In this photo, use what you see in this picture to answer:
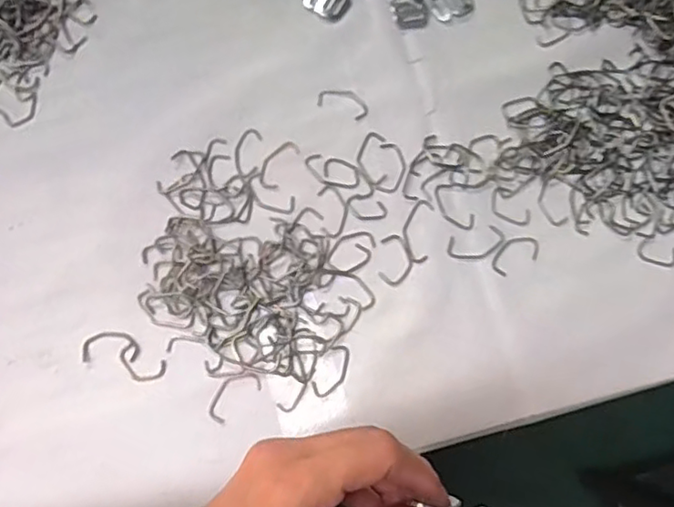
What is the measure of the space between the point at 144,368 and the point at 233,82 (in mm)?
211

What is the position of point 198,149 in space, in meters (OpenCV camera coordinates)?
(-0.098, -0.074, 0.449)

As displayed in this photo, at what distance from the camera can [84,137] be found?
45.5cm

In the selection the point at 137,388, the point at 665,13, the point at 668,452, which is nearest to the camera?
the point at 137,388

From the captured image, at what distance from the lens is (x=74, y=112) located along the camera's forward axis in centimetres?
45.9

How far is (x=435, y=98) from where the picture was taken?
0.461 m

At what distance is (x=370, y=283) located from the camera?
435 millimetres

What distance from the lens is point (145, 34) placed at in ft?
1.538

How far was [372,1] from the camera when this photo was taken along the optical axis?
0.476m

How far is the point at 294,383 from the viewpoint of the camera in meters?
0.420

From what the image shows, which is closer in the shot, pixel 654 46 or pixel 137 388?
pixel 137 388

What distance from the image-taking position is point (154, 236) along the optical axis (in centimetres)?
43.6

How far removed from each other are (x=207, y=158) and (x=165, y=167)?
3.0 centimetres

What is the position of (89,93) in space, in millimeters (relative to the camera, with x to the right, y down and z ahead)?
(-180, -116, 461)

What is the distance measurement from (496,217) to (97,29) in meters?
0.322

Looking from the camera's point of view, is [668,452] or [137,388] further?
[668,452]

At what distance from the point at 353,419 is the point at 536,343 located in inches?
5.23

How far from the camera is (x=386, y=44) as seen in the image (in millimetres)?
470

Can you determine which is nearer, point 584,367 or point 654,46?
point 584,367

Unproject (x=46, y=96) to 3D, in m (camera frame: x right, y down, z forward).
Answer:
(-0.210, -0.114, 0.459)

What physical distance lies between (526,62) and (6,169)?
381 millimetres

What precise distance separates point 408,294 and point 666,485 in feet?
3.076

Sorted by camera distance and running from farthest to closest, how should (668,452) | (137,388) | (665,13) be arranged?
(668,452) > (665,13) > (137,388)
